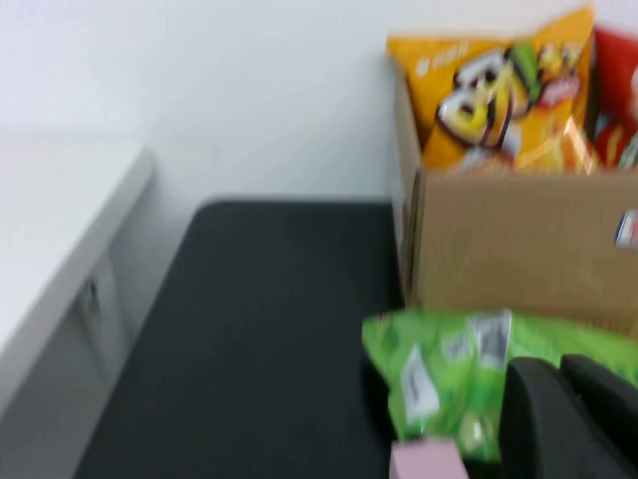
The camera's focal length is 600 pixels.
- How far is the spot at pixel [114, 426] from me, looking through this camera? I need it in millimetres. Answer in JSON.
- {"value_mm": 375}
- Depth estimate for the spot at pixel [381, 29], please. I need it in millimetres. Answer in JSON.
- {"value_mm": 541}
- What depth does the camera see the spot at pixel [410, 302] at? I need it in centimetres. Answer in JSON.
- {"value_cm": 42.8}
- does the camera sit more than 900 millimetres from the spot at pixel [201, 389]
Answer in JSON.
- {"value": false}
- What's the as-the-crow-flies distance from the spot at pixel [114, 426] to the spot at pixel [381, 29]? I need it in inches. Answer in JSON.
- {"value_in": 15.5}
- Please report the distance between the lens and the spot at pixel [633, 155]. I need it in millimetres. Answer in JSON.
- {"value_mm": 490}
